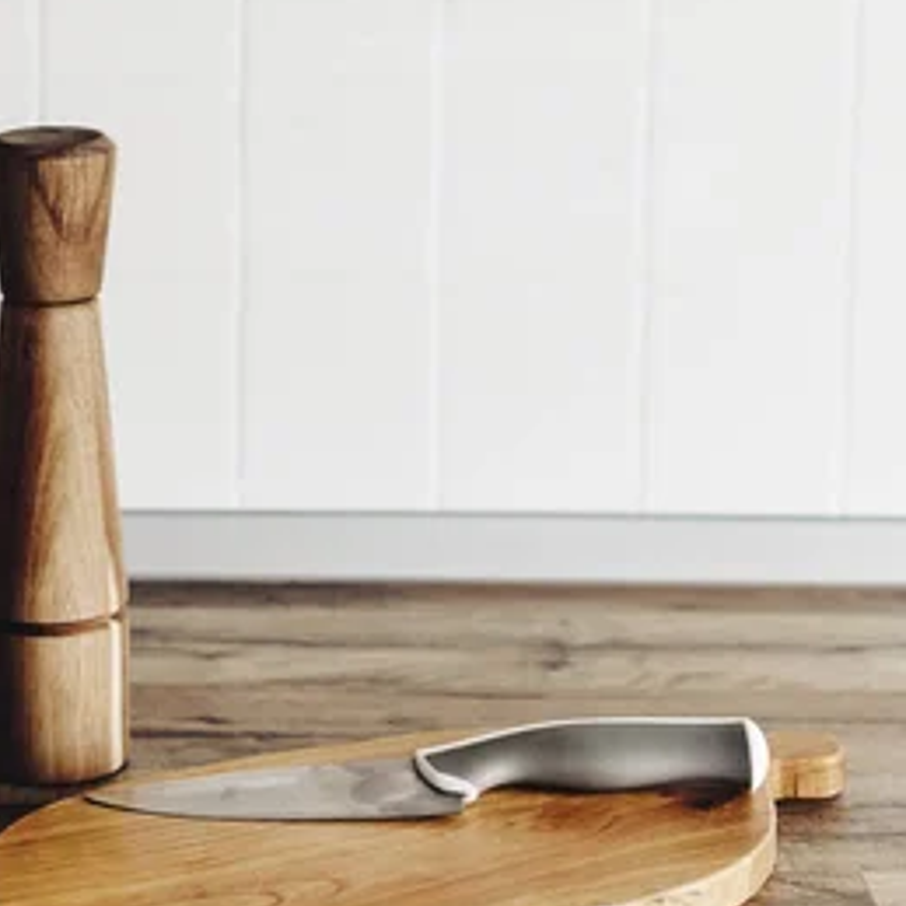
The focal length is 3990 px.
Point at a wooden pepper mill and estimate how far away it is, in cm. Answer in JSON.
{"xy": [50, 477], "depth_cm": 174.8}
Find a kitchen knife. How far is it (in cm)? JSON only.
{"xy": [473, 774], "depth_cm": 171.9}
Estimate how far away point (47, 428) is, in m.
1.752
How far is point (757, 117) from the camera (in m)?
2.017
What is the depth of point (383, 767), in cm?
173.6
